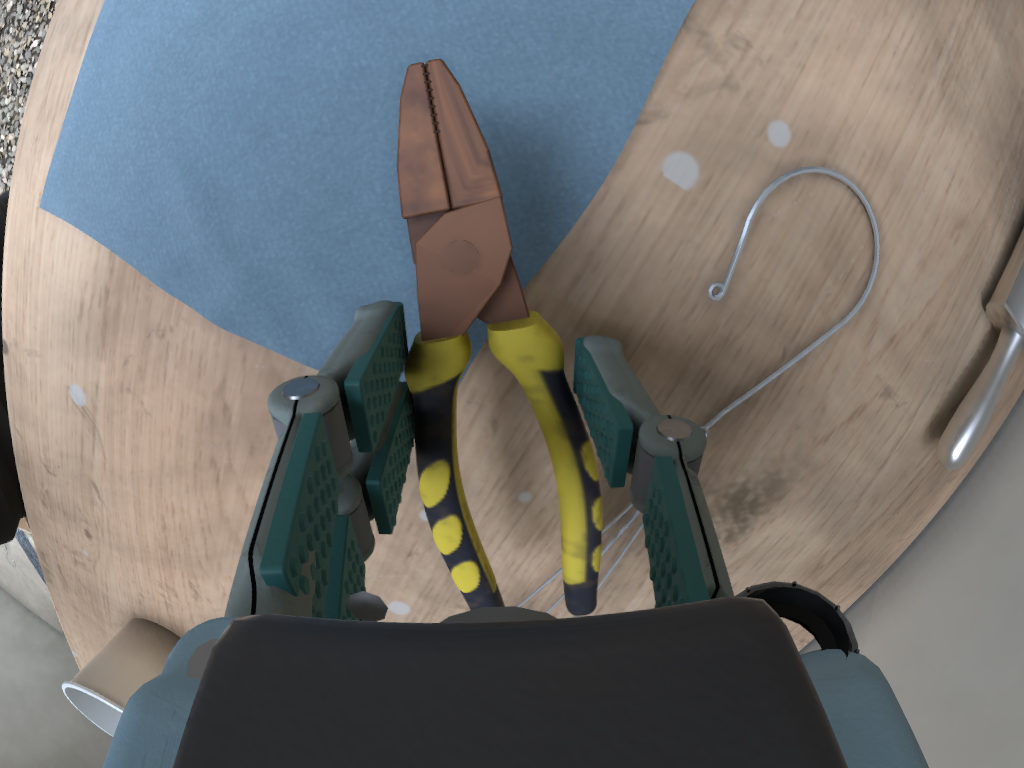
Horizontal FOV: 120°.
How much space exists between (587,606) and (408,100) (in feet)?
0.603

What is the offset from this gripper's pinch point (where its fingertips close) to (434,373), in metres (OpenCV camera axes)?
(-0.016, -0.006, 0.001)

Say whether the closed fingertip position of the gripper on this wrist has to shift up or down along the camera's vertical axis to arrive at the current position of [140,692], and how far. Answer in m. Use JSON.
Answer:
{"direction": "down", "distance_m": 0.028}

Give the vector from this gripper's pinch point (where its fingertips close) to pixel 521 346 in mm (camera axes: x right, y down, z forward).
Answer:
(8, -13, -2)

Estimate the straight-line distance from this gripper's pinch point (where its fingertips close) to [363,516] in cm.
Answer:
4.8

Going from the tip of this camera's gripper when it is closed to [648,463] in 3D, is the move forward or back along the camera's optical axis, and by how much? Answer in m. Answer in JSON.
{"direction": "back", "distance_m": 0.034}

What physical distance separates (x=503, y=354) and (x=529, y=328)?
0.010m

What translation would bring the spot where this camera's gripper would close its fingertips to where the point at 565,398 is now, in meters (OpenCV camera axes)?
(0.020, 0.001, 0.007)

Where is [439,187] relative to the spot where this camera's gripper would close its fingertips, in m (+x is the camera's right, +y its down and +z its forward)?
(-0.013, -0.052, -0.018)

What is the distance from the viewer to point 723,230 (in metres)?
0.175

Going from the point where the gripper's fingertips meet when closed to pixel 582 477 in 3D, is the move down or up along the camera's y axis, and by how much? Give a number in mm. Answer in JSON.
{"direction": "down", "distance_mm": 26}

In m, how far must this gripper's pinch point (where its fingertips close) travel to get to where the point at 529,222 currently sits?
0.075

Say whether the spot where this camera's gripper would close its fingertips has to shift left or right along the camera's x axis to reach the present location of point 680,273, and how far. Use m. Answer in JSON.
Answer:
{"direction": "right", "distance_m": 0.072}

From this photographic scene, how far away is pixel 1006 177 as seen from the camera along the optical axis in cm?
15.2

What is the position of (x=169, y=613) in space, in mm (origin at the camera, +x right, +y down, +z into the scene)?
(-263, 176, 284)

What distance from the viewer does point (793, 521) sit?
0.243 metres

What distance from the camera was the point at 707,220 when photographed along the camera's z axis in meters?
0.173

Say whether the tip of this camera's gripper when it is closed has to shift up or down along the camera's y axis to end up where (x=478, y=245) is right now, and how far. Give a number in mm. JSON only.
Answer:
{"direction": "up", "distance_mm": 39}

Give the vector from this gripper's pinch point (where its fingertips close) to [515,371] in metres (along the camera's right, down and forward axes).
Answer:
(0.006, -0.007, 0.003)
